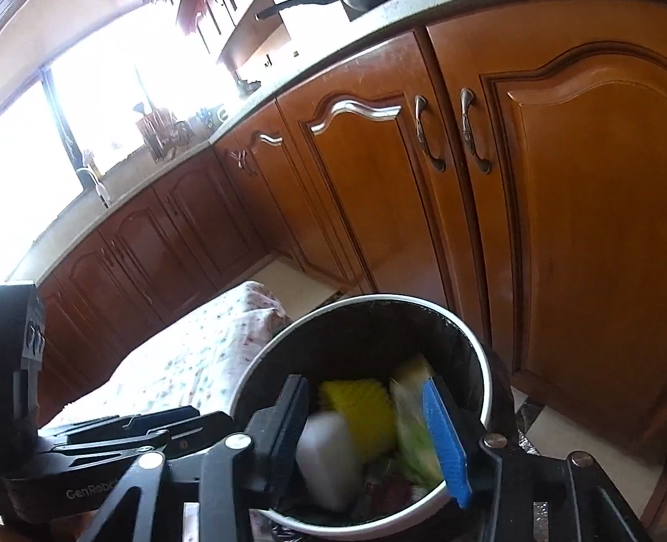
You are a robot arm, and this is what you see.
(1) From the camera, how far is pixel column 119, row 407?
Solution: 344 mm
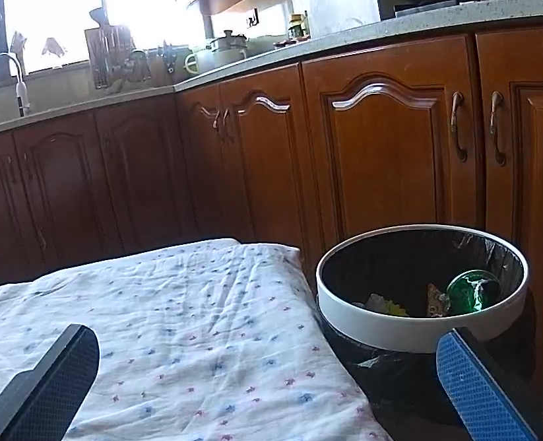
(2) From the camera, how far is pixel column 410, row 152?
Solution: 702 mm
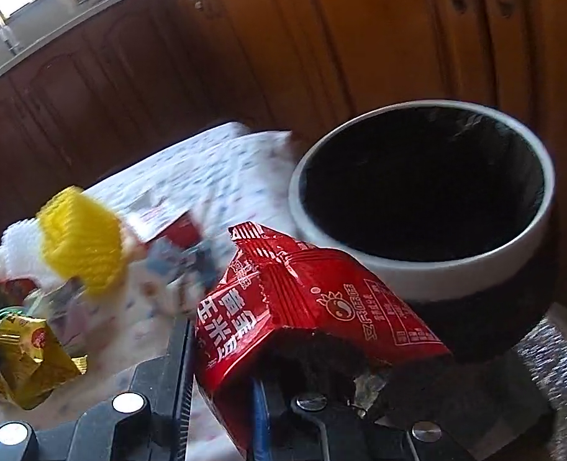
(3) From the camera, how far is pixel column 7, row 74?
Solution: 1116 mm
